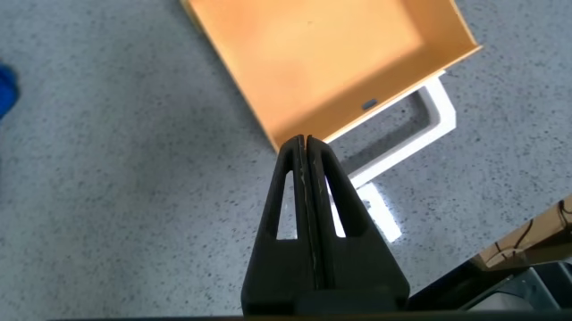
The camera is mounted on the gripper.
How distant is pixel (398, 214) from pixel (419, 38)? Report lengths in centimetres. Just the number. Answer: 18.6
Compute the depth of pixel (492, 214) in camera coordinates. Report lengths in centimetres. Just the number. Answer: 31.0
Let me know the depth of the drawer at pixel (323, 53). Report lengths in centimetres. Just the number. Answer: 29.7
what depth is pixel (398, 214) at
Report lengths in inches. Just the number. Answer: 12.1
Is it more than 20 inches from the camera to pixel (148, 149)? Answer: No.
